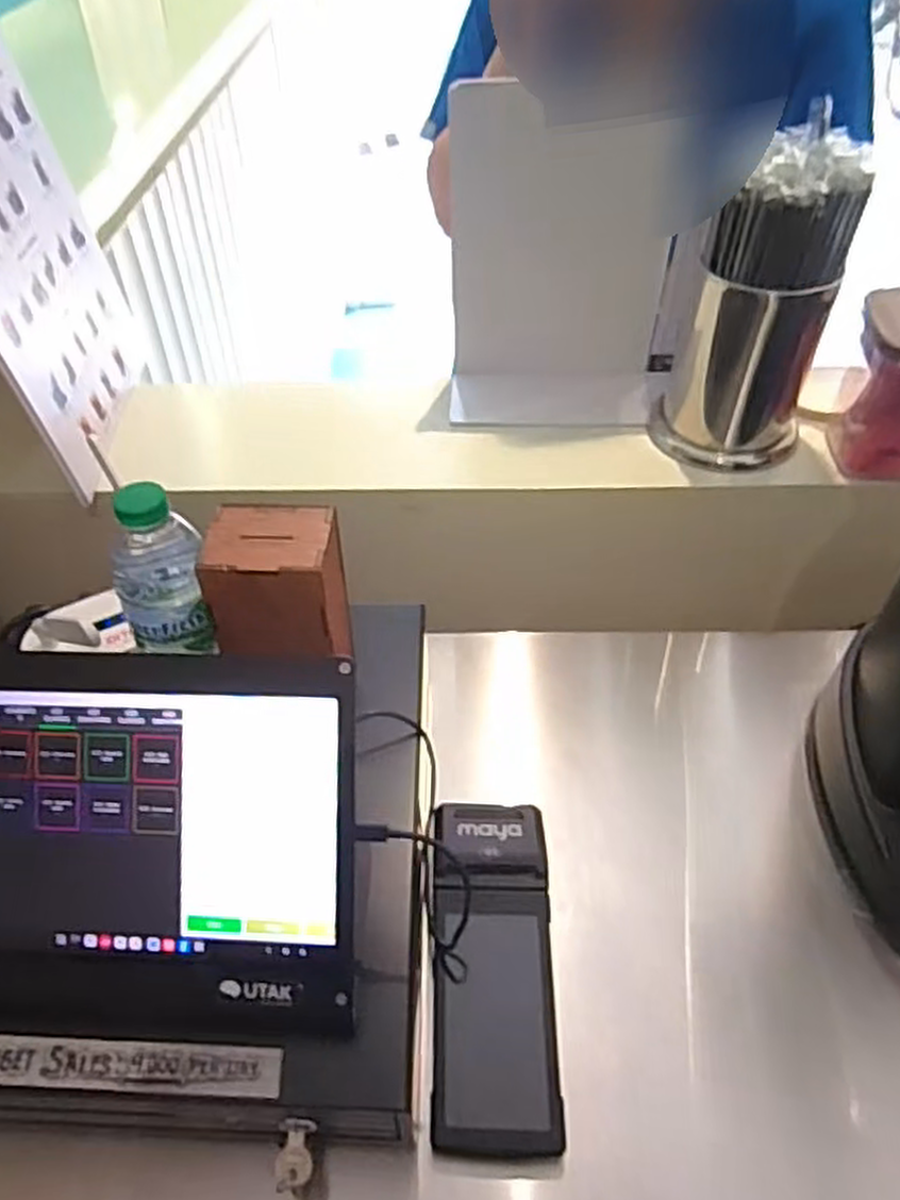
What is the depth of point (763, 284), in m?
0.67
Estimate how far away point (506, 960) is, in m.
0.53
